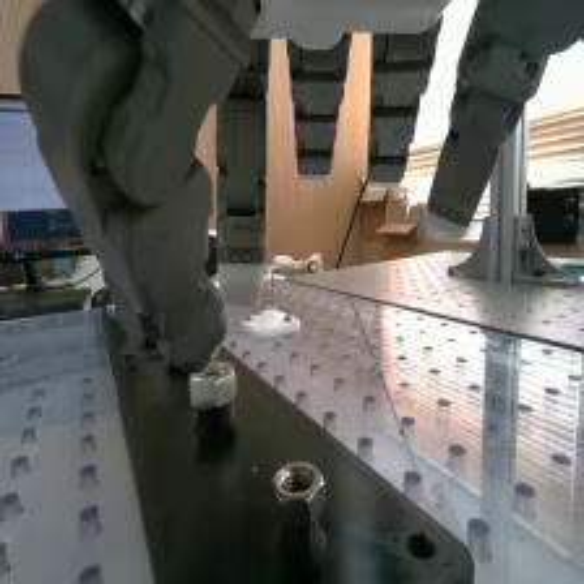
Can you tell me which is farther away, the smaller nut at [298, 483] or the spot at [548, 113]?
The spot at [548, 113]
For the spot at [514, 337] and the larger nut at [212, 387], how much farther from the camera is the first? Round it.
10 cm
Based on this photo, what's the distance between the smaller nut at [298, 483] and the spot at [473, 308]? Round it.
29 cm
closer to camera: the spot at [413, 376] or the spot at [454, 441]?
The spot at [454, 441]
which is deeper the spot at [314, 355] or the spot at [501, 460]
The spot at [314, 355]
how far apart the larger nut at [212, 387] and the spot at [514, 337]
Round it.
21 cm
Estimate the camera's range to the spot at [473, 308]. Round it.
33 cm
